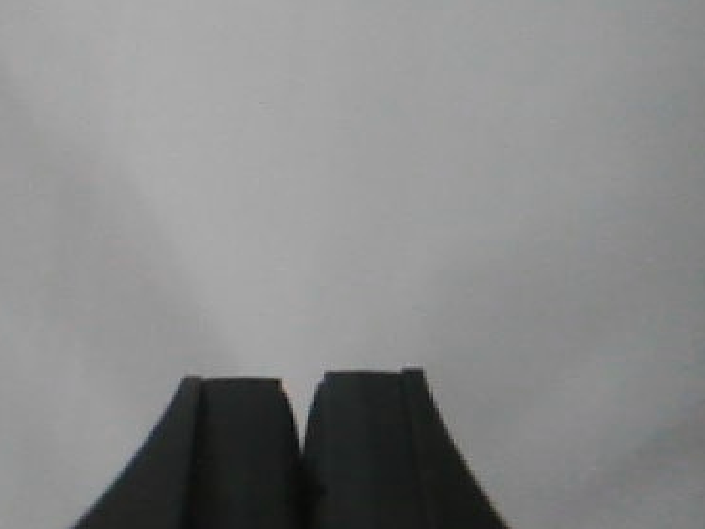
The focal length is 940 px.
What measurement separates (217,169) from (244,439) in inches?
17.06

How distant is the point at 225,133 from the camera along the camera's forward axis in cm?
51.0

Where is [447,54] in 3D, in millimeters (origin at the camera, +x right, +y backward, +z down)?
(47, -464, -103)

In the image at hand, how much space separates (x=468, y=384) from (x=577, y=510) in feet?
0.351

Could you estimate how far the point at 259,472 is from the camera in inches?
3.74

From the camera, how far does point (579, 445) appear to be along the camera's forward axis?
55.8 centimetres

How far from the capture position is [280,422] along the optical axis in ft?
0.339

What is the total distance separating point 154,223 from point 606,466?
296 millimetres

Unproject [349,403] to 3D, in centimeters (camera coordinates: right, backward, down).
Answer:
(0.0, -10.4, 1.5)

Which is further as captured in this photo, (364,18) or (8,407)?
(8,407)

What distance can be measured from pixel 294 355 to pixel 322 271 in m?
0.058

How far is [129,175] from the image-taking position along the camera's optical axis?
55.0 centimetres

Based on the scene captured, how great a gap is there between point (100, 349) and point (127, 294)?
0.057 metres

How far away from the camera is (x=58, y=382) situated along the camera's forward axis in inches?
25.87

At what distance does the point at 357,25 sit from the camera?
1.528 ft

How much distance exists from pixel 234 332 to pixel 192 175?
98 mm

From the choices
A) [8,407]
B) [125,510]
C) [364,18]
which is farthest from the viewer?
[8,407]

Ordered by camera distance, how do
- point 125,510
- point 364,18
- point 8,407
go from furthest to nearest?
point 8,407
point 364,18
point 125,510

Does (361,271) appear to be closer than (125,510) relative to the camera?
No

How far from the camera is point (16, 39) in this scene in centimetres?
54.9

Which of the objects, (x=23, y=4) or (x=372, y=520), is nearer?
(x=372, y=520)

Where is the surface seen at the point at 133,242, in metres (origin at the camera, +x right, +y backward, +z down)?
(-0.133, -0.569, -0.013)

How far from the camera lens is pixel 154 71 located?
51.4 cm
